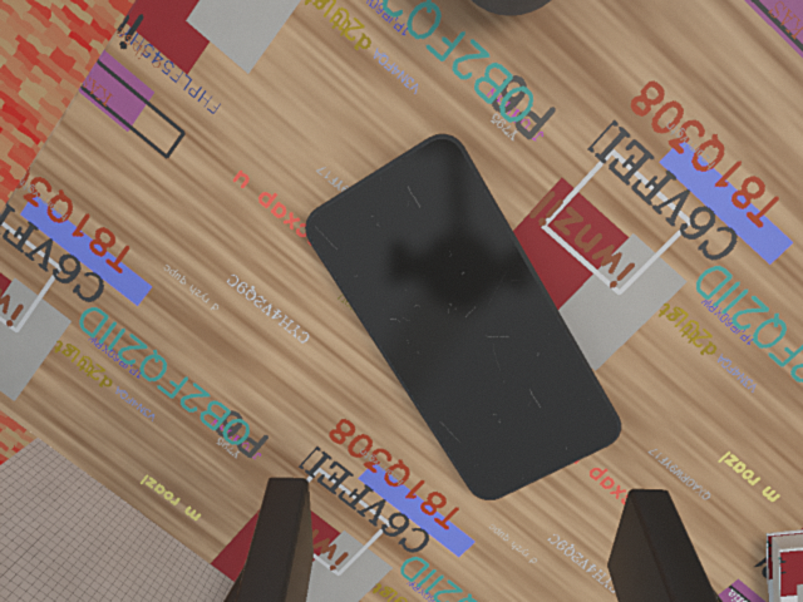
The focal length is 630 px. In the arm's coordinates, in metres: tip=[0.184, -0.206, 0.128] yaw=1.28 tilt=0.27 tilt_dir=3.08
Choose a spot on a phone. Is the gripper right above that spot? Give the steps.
Phone: at (463, 319)
Spot straight below the gripper: (456, 329)
Gap right in the image ≈ 0.003 m
Gap up in the image ≈ 0.005 m
Image right, in the arm's axes = (cos(yaw), sin(yaw)) = (cos(1.28), sin(1.28)) = (0.287, 0.958)
Image up, in the arm's axes = (-sin(yaw), cos(yaw)) = (-0.958, 0.287)
Move = gap right · image right + gap up · image up = 0.003 · (0.287, 0.958) + 0.005 · (-0.958, 0.287) = (-0.004, 0.004) m
Goal = tip + move = (0.184, -0.206) + (-0.004, 0.004) = (0.180, -0.202) m
Distance to move = √((-0.004)² + 0.004²) = 0.006 m
Lined up (within 0.02 m)? 0.006 < 0.02, so yes
